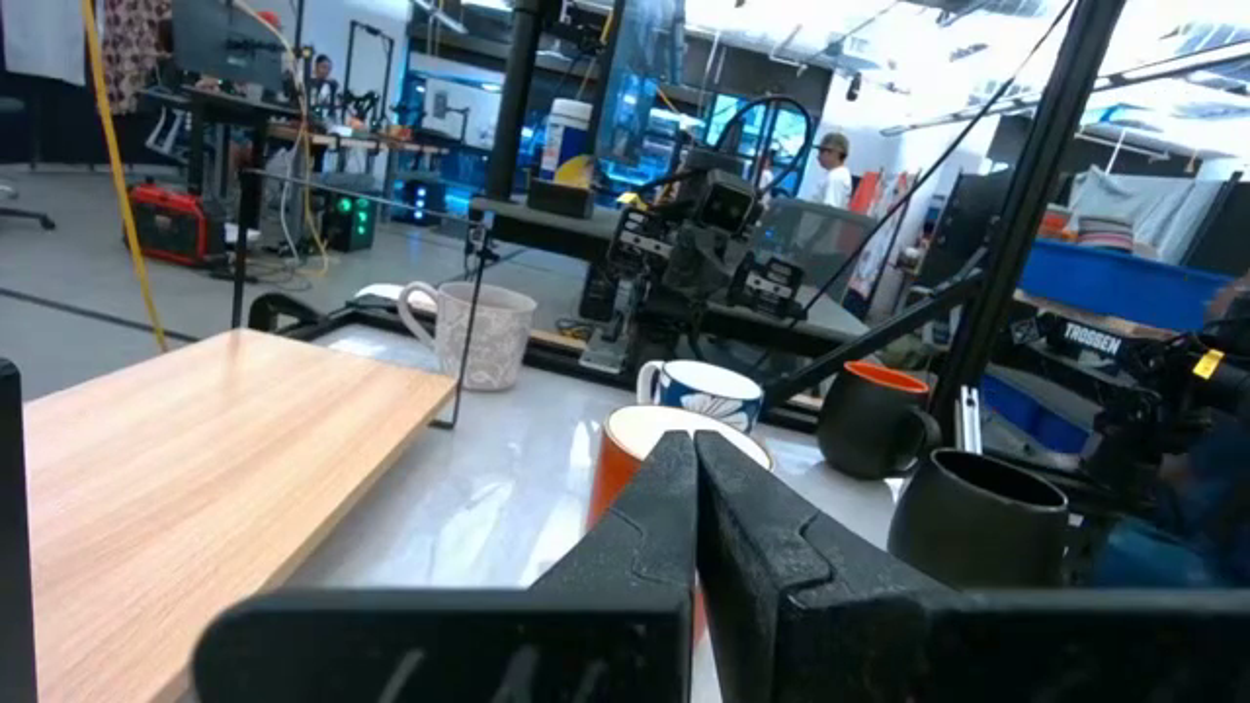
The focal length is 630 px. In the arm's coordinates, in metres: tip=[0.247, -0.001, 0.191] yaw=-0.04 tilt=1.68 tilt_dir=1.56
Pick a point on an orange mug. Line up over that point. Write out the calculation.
Orange mug: pixel (635, 426)
Going straight down, the gripper lands: below the picture
Gap right in the picture ≈ 0.009 m
Gap up in the picture ≈ 0.232 m
Picture right, in the arm's axes = (cos(yaw), sin(yaw)) = (cos(-0.04), sin(-0.04)) = (0.999, -0.040)
Picture up, in the arm's axes = (-sin(yaw), cos(yaw)) = (0.040, 0.999)
Move = gap right * picture right + gap up * picture up = 0.009 * (0.999, -0.040) + 0.232 * (0.040, 0.999) = (0.018, 0.231) m
Goal = tip + move = (0.247, -0.001) + (0.018, 0.231) = (0.265, 0.230) m
Distance to move = sqrt(0.018^2 + 0.231^2) = 0.232 m
Lined up to begin with (within 0.02 m)? 0.232 >= 0.02, so no
